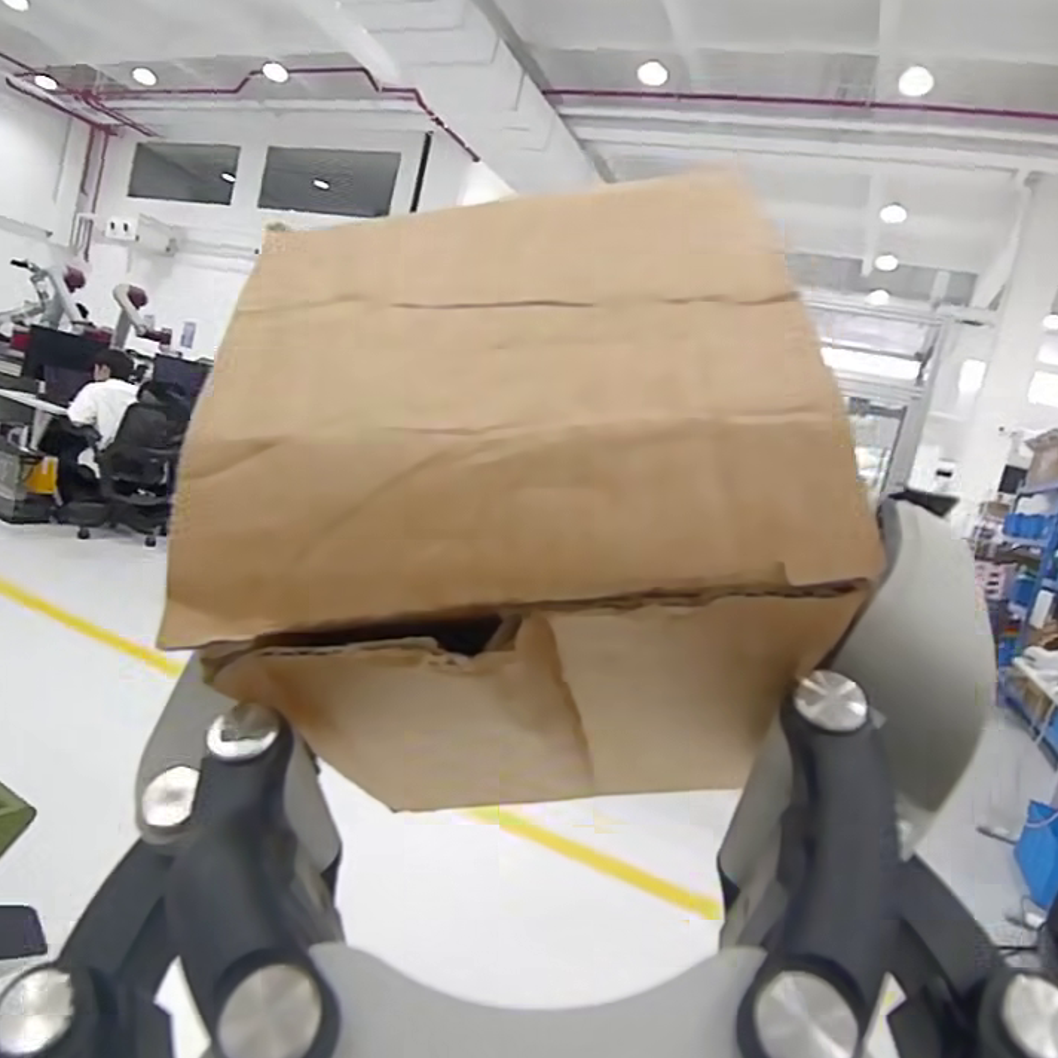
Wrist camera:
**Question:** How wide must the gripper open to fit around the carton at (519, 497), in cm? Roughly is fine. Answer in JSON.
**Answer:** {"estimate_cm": 8}

